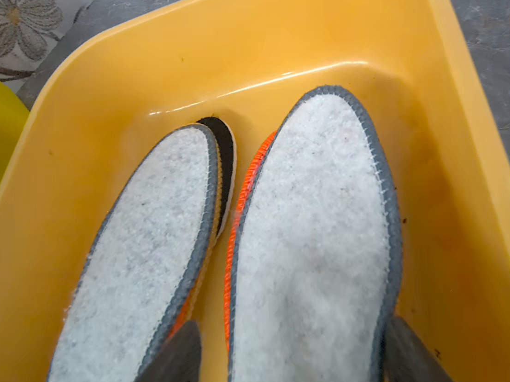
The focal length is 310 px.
<question>How far off is the felt insole located at (313,287) from whoever took this picture in m? A rough figure will do.</question>
<answer>0.11 m</answer>
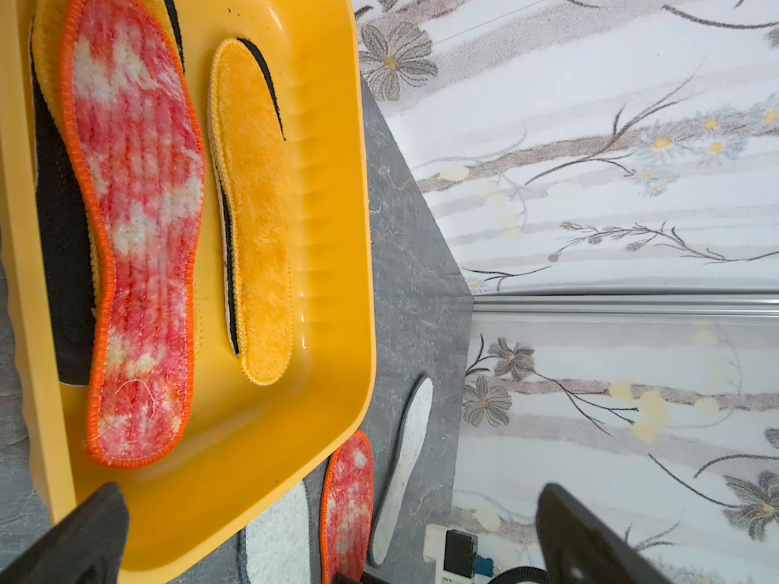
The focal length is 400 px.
<question>How far off is the red mottled insole located at (347,491) from whoever took this picture in m? A rough figure will do.</question>
<answer>0.42 m</answer>
